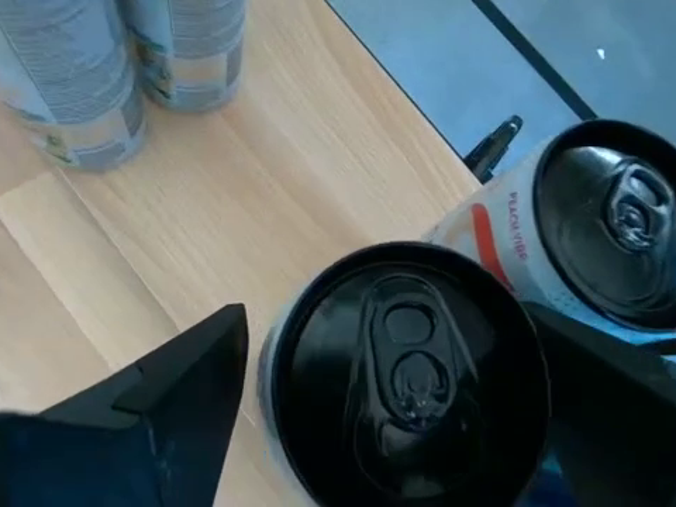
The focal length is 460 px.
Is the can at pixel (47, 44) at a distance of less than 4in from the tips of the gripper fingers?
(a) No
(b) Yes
a
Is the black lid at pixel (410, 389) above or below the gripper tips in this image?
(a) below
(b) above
a
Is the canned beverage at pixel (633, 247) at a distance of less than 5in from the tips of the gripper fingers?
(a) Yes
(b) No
a
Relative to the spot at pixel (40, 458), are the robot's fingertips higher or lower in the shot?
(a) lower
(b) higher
b
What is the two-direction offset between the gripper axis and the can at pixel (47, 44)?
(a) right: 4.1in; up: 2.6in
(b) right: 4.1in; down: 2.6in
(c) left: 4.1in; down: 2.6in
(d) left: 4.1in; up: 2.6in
d
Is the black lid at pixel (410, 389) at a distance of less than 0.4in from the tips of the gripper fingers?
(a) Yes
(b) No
b
